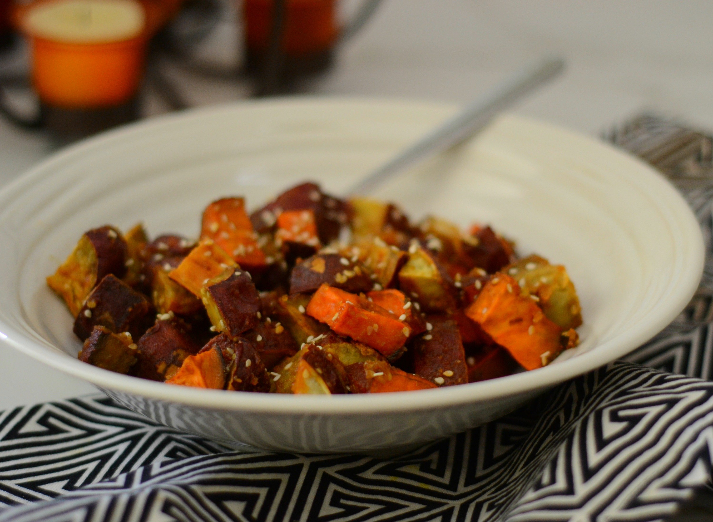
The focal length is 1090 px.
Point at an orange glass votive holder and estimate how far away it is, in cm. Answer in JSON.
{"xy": [88, 71], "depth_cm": 52.9}
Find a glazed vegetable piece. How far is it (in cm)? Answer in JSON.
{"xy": [359, 320], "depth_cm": 35.1}
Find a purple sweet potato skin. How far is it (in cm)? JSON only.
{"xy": [305, 202], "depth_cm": 42.5}
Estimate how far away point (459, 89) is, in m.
0.707
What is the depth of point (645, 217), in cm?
41.0
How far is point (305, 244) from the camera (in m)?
0.406
